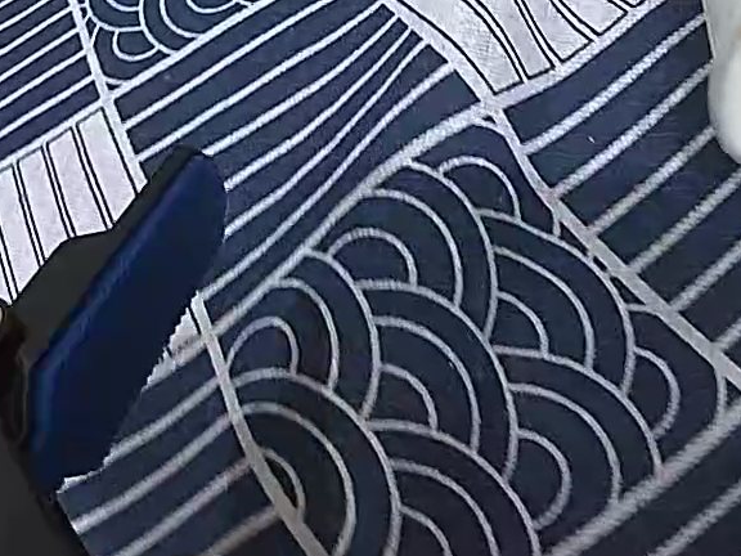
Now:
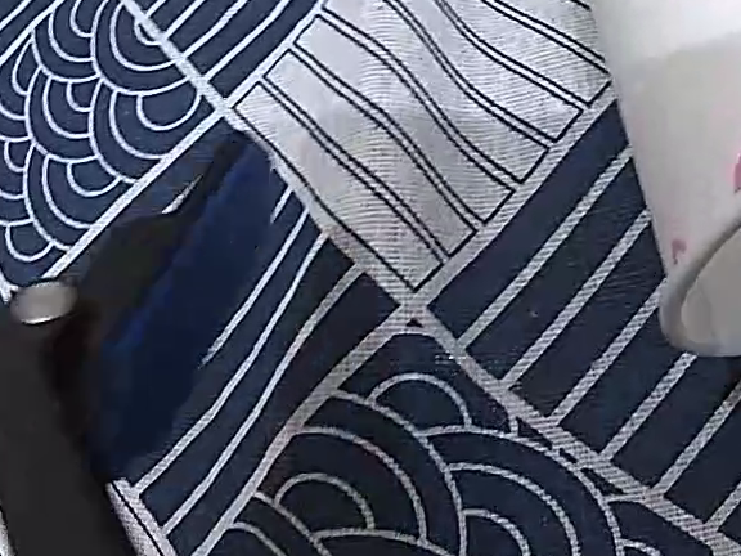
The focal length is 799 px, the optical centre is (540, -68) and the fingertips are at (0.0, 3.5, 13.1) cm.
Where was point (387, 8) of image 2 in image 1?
out of view
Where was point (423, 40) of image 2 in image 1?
out of view
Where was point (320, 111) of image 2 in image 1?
out of view
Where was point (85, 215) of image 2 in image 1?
[196, 26]
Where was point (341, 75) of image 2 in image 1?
out of view
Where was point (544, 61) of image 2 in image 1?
out of view
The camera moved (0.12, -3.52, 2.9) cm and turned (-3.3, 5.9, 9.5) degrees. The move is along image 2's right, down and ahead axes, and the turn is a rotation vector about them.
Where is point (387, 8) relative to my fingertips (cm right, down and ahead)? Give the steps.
Same point in image 1: out of view, so can't triangulate
Estimated depth ≈ 16.0 cm
Right of the camera = (x - centre x) * depth / focal length = (387 - 540) * 16.0 / 799 = -3.1 cm
Down from the camera = (y - centre y) * depth / focal length = (8 - (-68)) * 16.0 / 799 = 1.5 cm
Offset = (right, down, depth) - fingertips = (-3.1, 1.5, 16.0) - (0.0, 3.5, 13.1) = (-3.1, -2.0, 2.9) cm
Between the fingers? no
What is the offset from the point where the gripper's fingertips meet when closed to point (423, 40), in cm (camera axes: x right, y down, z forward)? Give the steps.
Same point in image 1: out of view, so can't triangulate
Estimated depth ≈ 15.9 cm
Right of the camera = (x - centre x) * depth / focal length = (423 - 540) * 15.9 / 799 = -2.3 cm
Down from the camera = (y - centre y) * depth / focal length = (40 - (-68)) * 15.9 / 799 = 2.1 cm
Offset = (right, down, depth) - fingertips = (-2.3, 2.1, 15.9) - (0.0, 3.5, 13.1) = (-2.3, -1.4, 2.8) cm
Between the fingers? no
